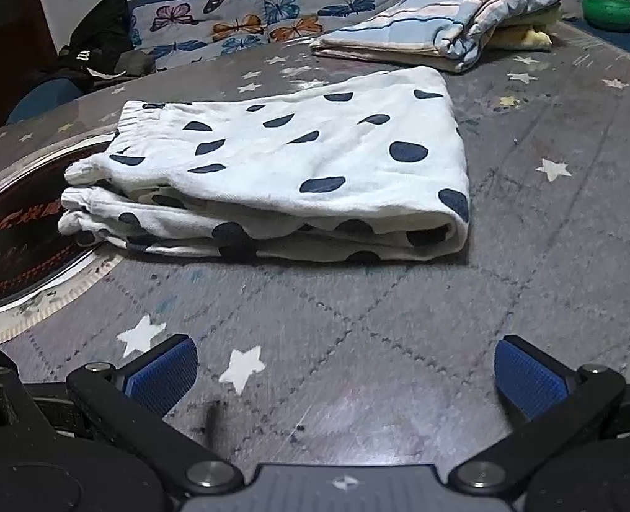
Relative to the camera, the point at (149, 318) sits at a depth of 21.4 cm.
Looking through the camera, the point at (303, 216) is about 20.2 cm away.
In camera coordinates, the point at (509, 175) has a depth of 24.5 cm.
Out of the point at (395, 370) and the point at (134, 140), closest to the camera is the point at (395, 370).
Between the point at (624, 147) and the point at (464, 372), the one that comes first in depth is the point at (464, 372).
